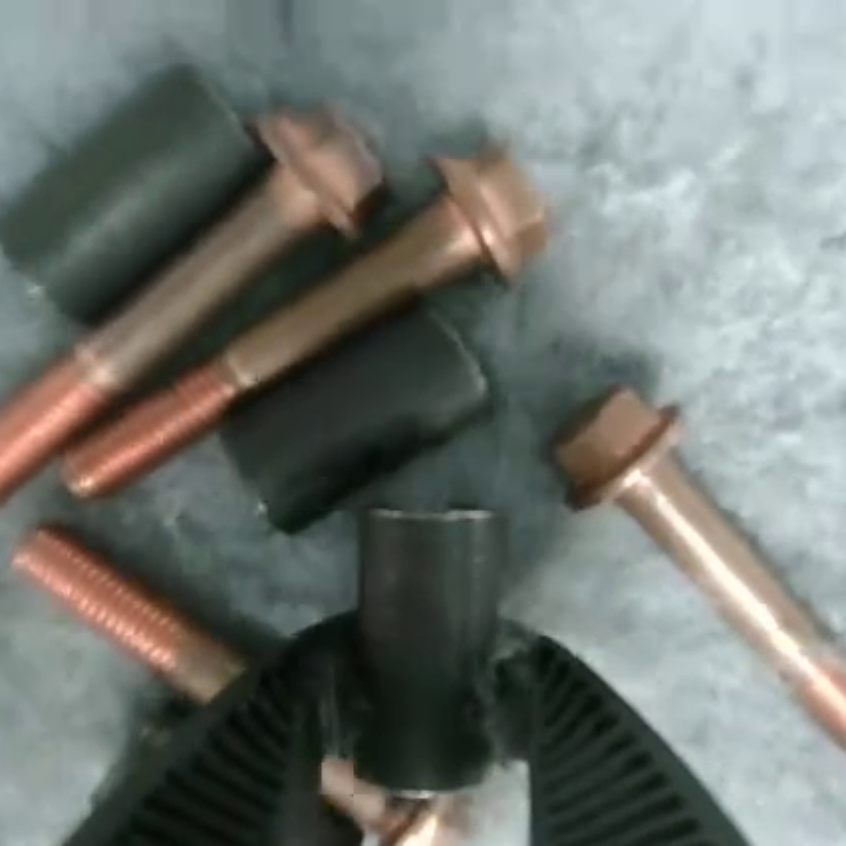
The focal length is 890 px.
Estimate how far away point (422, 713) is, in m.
0.11
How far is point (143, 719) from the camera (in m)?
0.13
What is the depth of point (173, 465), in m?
0.13
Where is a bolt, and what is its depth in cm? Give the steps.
Location: (614, 451)
Edge pixels: (587, 407), (836, 742)
Size in the image = sqrt((836 - 587)^2 + (742 - 407)^2) = 417 px
Actual size: about 6.3 cm
Distance from the camera = focal length * actual size / size in the image = 890 * 6.3 / 417 = 13.4 cm
